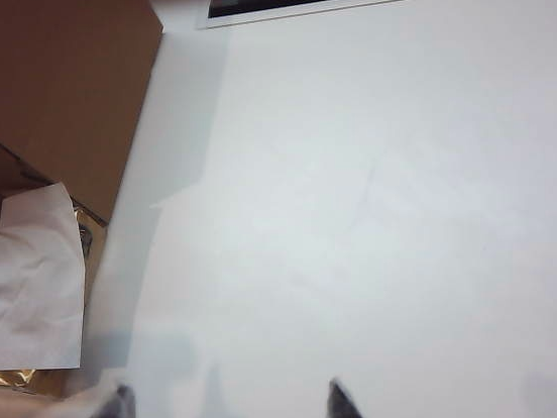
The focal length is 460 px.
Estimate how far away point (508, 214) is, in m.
0.33
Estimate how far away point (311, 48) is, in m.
0.45
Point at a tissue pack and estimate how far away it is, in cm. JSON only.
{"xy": [18, 291], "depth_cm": 32.1}
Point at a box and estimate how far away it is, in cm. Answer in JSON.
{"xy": [47, 79], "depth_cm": 33.1}
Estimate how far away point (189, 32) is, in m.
0.50
